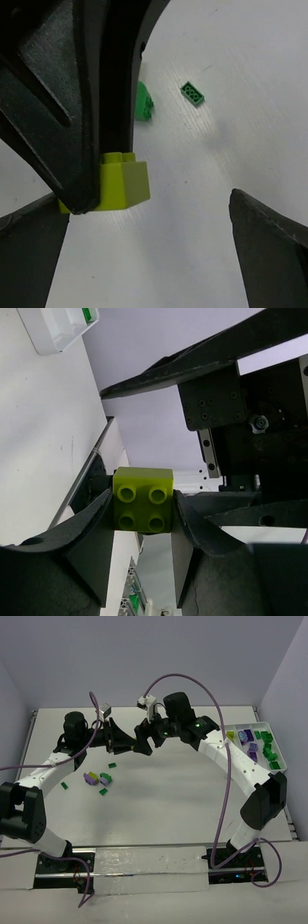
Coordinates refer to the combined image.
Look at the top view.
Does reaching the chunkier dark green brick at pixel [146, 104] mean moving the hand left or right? left
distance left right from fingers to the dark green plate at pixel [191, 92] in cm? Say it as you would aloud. five centimetres to the right
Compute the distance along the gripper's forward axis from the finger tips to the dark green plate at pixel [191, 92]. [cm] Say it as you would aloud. twenty-five centimetres
